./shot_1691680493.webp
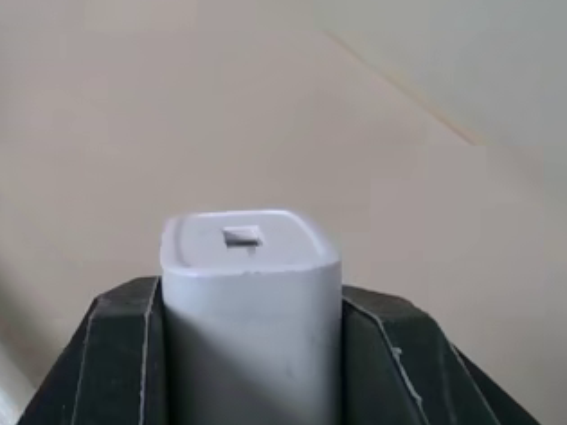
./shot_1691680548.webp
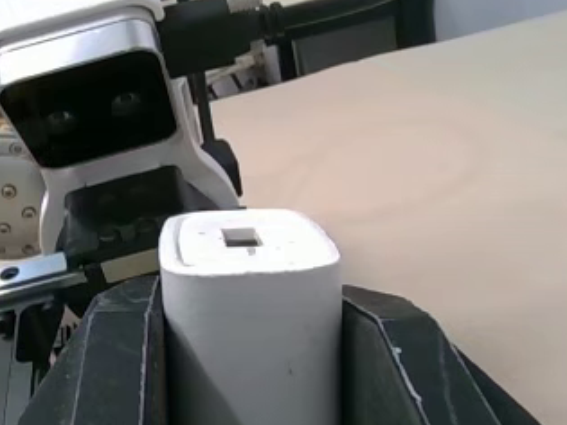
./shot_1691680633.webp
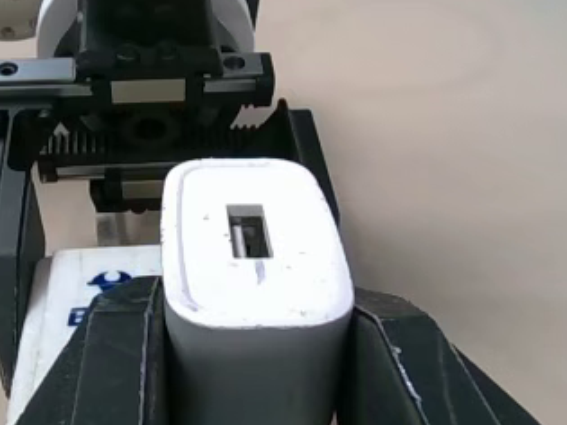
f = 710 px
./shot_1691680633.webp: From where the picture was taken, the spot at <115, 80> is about 17.2 centimeters away.
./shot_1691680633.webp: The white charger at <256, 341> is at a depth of 8.0 centimeters.
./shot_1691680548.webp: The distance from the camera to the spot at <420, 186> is 39.1 centimeters.
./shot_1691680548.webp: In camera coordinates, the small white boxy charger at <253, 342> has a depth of 8.1 centimeters.
